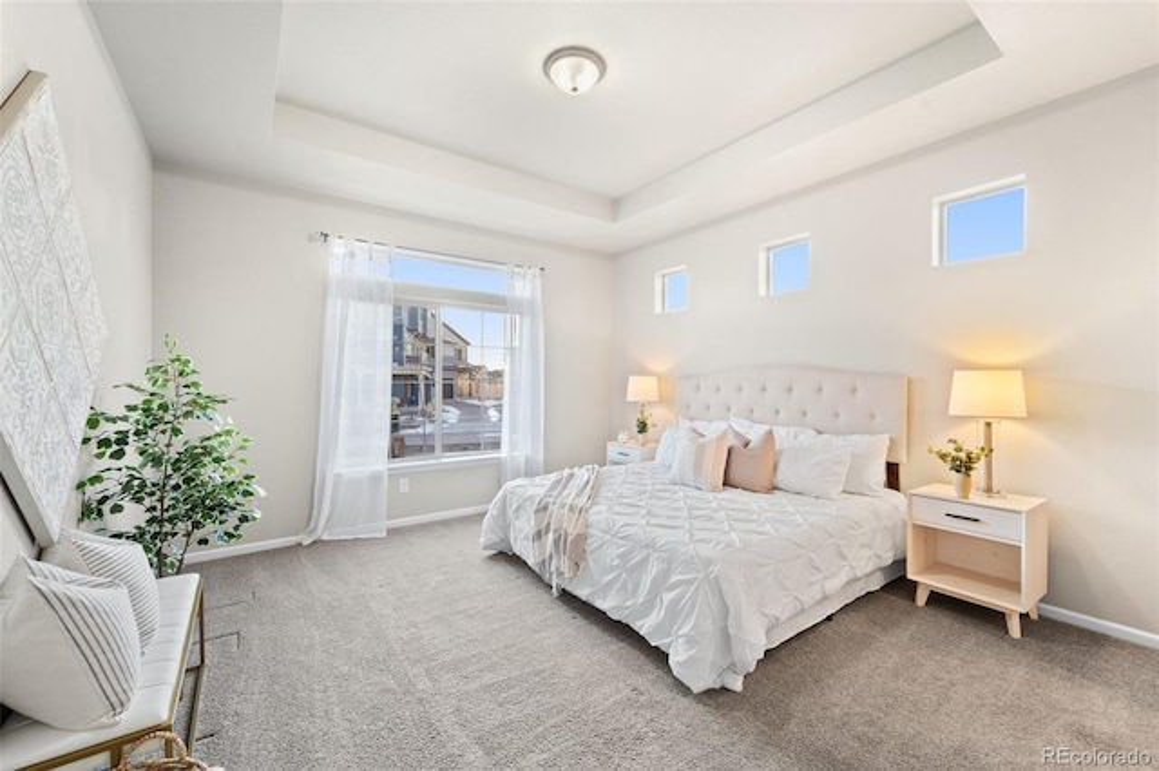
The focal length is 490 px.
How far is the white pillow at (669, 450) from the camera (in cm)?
392.4
